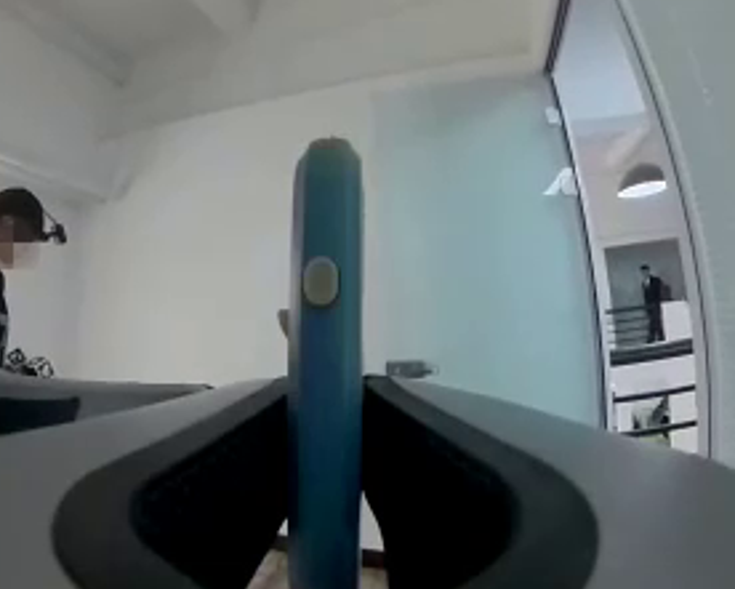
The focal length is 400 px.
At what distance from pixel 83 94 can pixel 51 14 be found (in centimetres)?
65.4

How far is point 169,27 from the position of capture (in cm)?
232.6

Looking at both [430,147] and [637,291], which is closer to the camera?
[430,147]

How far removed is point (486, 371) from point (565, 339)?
37.8cm

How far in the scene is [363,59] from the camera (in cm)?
209.0

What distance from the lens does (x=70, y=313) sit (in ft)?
8.043

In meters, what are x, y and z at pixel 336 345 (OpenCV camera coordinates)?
(-0.007, 0.012, 0.094)

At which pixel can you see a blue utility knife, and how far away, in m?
[326, 366], 0.094 m

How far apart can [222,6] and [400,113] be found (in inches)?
57.72

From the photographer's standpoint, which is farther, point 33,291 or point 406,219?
point 33,291

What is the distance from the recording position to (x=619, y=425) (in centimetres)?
196.7

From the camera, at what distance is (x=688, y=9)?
0.540 metres

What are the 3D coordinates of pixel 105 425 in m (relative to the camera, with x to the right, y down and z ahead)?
(-0.052, 0.029, 0.074)

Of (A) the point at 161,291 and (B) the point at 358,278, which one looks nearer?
(B) the point at 358,278

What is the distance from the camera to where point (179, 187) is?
7.550 ft

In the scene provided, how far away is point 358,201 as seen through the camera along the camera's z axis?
96mm

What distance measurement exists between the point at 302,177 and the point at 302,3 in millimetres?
2924

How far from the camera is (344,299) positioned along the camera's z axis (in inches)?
3.71
